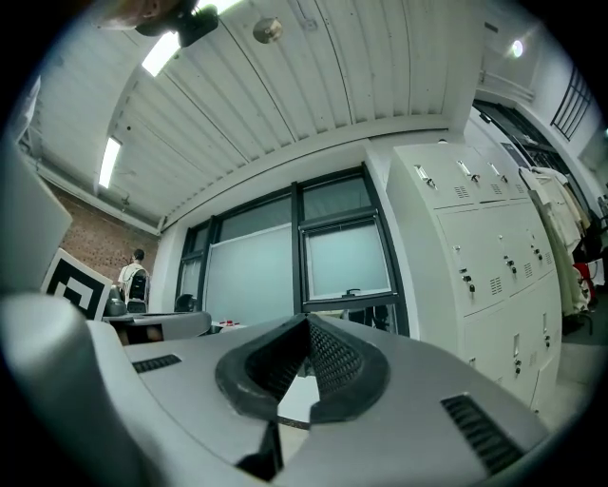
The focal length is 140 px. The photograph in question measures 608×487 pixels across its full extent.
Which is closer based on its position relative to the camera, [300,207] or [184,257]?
[300,207]

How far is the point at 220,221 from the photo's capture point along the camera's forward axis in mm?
2380

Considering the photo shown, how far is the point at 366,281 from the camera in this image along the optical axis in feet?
3.977

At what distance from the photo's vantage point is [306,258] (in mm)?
1462

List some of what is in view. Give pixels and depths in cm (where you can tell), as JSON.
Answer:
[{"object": "person", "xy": [134, 281]}, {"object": "screen", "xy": [349, 260], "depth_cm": 133.6}]

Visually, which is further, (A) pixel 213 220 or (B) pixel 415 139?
(A) pixel 213 220

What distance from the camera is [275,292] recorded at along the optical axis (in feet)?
4.838

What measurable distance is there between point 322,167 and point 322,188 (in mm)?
277

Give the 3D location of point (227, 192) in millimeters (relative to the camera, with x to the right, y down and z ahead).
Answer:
(-1192, -763, 1937)

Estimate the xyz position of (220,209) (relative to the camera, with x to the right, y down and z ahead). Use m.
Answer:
(-1.479, -0.577, 2.227)

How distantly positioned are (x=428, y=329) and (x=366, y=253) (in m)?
0.844

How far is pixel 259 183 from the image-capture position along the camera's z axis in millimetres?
1813

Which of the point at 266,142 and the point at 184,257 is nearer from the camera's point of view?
the point at 266,142

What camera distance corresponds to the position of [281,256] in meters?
1.598

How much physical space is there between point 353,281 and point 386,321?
1.517 ft

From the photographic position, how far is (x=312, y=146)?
150.6cm

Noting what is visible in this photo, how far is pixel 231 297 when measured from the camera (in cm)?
167.4

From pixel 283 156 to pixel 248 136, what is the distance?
1.635 ft
